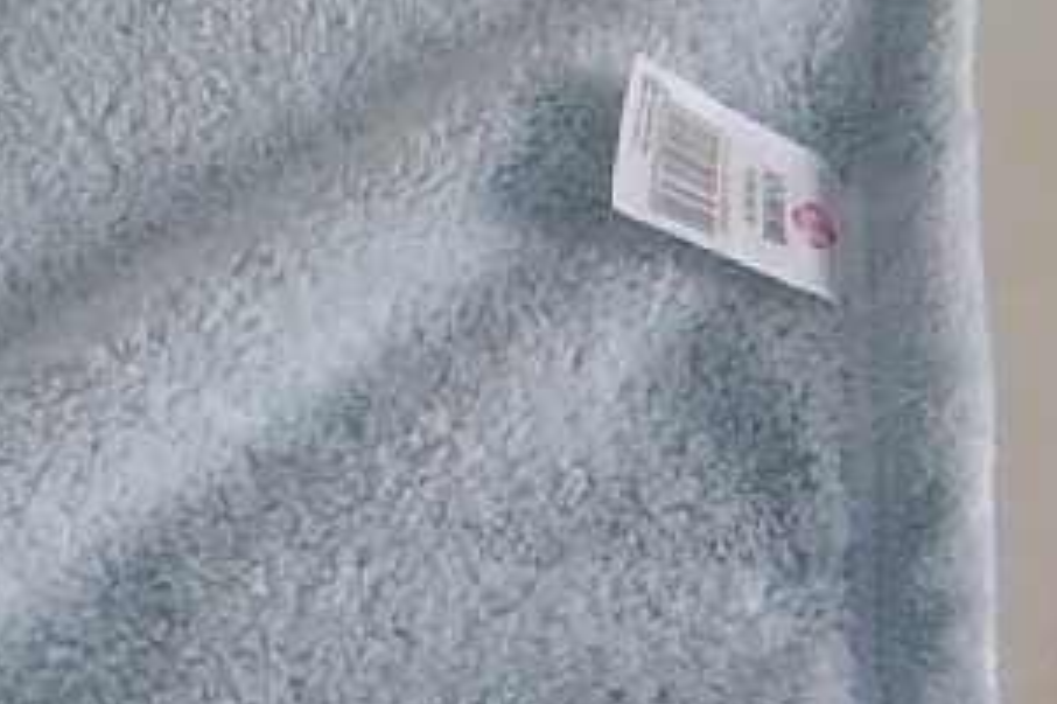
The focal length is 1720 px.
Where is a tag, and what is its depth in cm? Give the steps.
Position in the image: (708, 176)
Endpoints: (620, 130), (833, 221)
Size in the image = sqrt((833 - 620)**2 + (221 - 130)**2) = 232 px
Physical size ~ 3.9 cm
Distance = focal length * physical size / size in the image = 1720 * 3.9 / 232 = 28.9 cm
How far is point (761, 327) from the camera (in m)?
0.270
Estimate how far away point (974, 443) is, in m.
0.266
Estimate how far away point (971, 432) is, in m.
0.266
